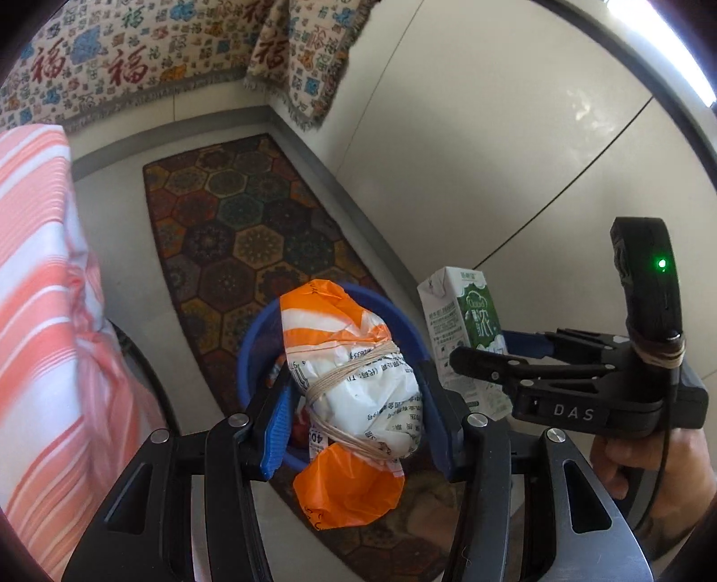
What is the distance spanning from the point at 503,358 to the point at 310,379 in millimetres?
106

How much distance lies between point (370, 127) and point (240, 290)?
46.5 centimetres

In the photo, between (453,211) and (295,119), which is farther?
(295,119)

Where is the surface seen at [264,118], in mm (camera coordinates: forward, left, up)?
(845, 347, 667)

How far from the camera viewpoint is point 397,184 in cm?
55.1

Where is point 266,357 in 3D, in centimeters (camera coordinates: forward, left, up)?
(47.3, 16.2, -11.2)

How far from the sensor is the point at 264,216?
0.690m

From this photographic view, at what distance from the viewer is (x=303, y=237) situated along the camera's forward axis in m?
0.701

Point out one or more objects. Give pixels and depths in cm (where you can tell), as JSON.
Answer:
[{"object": "dark hexagon-patterned rug", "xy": [234, 214], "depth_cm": 65.8}, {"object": "patterned throw", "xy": [135, 53]}, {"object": "blue plastic basket", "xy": [252, 340], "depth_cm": 30.2}, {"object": "green-and-white milk carton", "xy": [465, 308], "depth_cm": 17.6}, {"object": "pink-striped cloth", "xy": [40, 268]}]

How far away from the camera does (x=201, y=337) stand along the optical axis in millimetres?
505

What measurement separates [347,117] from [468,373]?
2.091 feet

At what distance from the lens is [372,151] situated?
22.10 inches

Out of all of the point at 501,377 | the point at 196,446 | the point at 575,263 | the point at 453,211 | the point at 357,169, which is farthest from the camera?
the point at 357,169

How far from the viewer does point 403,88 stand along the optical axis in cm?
42.4

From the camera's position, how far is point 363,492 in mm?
81

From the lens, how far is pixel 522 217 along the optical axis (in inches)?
14.83

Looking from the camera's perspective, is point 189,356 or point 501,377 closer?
point 501,377

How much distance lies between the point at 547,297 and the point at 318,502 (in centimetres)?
46.5
